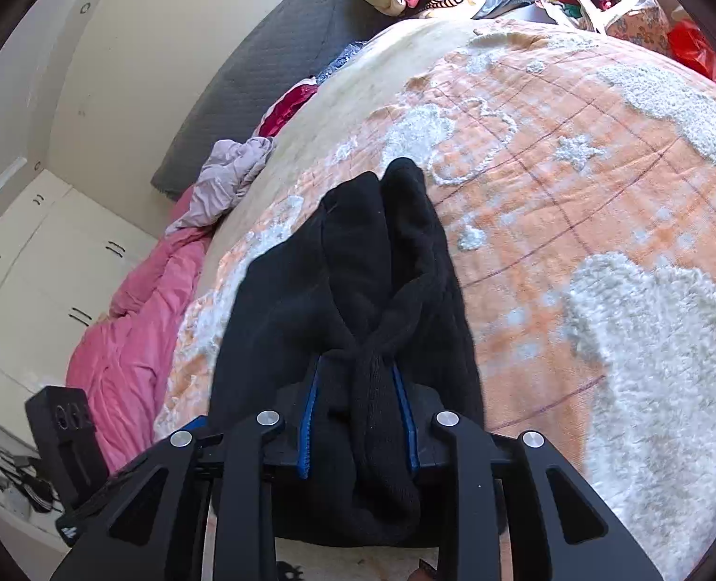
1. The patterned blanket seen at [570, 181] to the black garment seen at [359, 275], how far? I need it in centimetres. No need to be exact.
14
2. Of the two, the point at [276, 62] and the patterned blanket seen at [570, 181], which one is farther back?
point at [276, 62]
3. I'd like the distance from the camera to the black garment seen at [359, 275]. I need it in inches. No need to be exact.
6
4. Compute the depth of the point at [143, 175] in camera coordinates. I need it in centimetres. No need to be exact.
189
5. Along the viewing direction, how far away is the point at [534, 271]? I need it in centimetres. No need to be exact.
12
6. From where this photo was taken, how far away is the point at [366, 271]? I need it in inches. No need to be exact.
6
